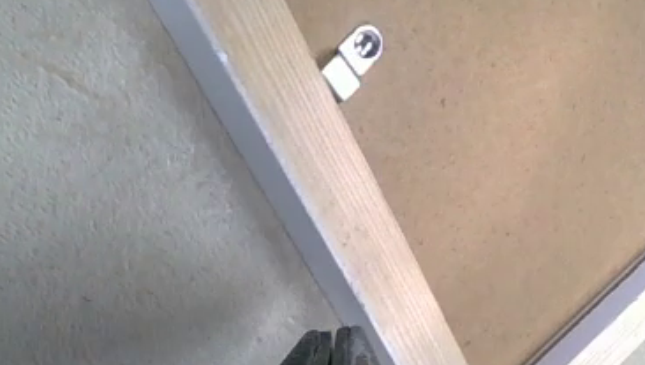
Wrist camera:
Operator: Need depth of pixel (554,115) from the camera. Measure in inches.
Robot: 7.3 inches.
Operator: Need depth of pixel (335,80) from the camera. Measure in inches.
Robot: 6.0 inches.
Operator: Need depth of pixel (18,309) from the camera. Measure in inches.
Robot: 5.4 inches.
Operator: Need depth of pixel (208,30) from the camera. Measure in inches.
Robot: 4.9 inches.
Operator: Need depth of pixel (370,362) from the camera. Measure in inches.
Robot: 4.8 inches.
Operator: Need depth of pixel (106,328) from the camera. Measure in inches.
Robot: 5.8 inches.
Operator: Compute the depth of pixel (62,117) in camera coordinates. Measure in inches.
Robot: 5.3 inches.
